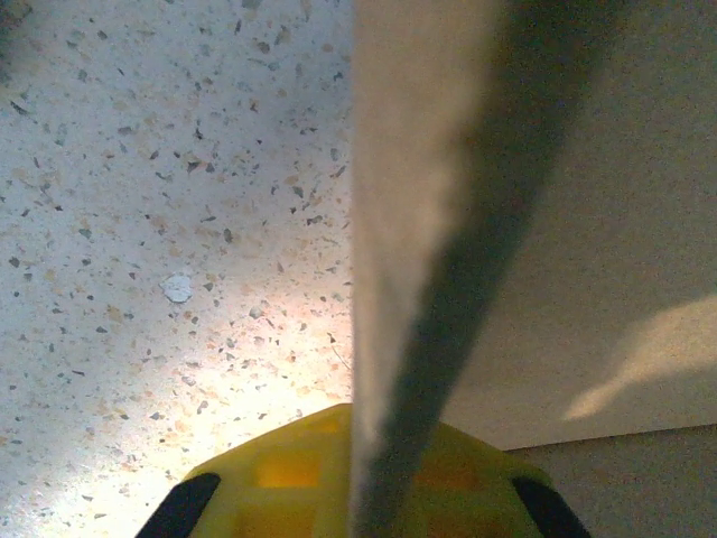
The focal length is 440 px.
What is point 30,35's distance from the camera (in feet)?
0.309

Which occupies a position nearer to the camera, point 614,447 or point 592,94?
point 592,94

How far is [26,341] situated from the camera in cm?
11.6

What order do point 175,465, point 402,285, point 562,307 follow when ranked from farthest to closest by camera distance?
point 175,465
point 562,307
point 402,285

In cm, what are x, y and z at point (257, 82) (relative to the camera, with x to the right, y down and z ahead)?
(-2.3, -4.3, 10.0)

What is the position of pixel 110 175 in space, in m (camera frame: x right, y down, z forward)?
(-0.060, -0.022, 0.104)

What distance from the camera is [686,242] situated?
106 mm

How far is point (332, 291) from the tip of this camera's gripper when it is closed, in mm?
38

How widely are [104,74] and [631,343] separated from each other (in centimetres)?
14.6

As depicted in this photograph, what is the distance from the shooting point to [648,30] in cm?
9.0

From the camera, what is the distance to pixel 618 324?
11.3cm

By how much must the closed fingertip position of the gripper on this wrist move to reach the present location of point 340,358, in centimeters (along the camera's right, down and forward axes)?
(-0.6, -0.9, 3.1)

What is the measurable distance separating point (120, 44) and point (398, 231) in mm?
74

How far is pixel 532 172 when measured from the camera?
0.095m

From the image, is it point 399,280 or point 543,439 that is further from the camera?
point 543,439

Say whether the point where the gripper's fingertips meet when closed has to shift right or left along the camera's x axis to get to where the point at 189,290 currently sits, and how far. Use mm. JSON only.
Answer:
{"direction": "left", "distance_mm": 46}

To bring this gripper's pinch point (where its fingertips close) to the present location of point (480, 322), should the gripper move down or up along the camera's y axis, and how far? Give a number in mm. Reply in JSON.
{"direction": "up", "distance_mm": 21}

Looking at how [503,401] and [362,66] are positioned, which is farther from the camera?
[503,401]

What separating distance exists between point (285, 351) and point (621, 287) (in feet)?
0.294

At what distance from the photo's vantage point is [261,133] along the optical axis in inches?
4.09

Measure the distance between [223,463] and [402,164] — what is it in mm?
62

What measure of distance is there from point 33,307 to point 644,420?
172mm

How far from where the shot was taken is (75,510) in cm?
13.4

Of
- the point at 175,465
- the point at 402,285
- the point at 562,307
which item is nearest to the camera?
the point at 402,285

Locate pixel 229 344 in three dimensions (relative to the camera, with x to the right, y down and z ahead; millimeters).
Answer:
(-36, 21, 120)

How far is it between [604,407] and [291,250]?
0.098 meters

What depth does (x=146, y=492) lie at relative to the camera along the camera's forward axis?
13.4cm
